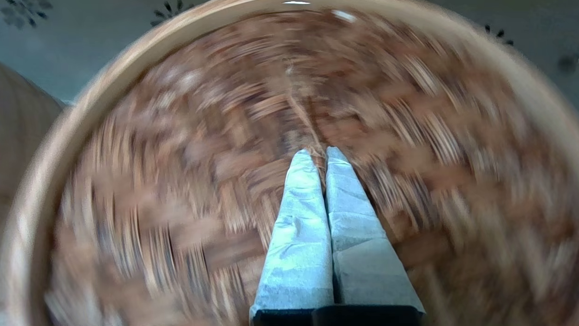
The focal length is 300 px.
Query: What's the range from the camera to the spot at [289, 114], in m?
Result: 0.155 m.
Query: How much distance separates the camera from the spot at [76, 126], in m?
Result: 0.147 m.
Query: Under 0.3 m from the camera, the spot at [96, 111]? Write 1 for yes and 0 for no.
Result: 1
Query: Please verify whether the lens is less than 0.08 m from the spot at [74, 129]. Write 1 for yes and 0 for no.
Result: 0
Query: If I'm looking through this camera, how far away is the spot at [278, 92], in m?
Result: 0.159 m.
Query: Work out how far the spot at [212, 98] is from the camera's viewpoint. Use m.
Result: 0.160 m.
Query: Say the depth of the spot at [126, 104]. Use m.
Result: 0.159 m.
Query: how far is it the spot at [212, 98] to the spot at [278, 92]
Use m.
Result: 0.035 m.
